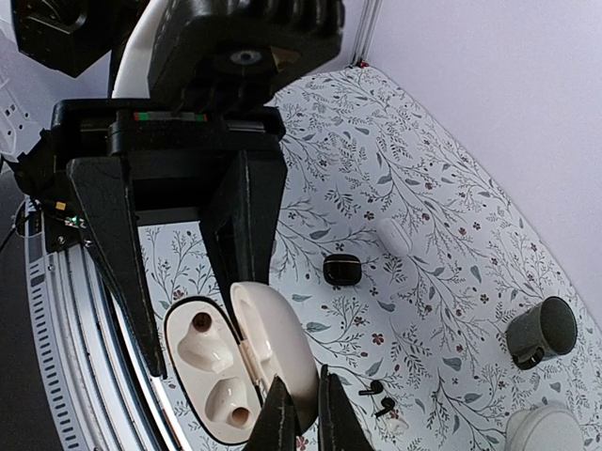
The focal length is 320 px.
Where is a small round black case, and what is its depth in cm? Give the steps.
Position in the image: (341, 270)
Opposite edges: (323, 270), (361, 270)
Apparent span = 361 - 323 = 38 px
Real span ≈ 5.4 cm
Distance from the camera = focal length * real span / apparent span = 320 * 5.4 / 38 = 45.5 cm
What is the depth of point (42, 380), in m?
0.298
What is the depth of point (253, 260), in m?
0.122
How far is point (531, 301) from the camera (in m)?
0.456
